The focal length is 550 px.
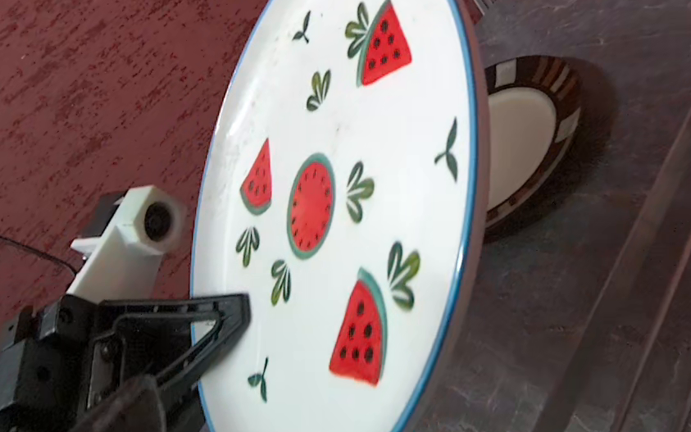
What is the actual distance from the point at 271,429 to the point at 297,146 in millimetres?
106

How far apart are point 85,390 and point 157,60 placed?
1.420ft

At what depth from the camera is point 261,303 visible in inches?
10.46

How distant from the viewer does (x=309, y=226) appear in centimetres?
23.9

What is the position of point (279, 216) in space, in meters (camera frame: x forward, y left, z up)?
(0.262, 0.028, 0.002)

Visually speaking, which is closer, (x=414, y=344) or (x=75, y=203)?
(x=414, y=344)

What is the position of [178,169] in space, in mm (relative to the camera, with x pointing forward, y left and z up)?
(670, 187, 57)

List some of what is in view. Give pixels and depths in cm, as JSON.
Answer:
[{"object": "dark-rimmed plate", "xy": [532, 128], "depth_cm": 48.3}]

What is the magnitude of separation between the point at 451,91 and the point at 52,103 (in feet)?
1.829

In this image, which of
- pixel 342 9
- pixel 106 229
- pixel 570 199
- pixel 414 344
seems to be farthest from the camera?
pixel 570 199

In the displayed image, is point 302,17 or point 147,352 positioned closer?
point 302,17

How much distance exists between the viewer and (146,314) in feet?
0.946

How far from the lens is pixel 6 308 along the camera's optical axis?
64.1 cm

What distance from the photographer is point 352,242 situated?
21.0cm

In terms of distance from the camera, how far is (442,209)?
0.163 meters

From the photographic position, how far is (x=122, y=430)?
10.0cm

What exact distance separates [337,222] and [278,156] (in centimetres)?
6.5

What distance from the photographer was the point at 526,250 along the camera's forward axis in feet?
1.390
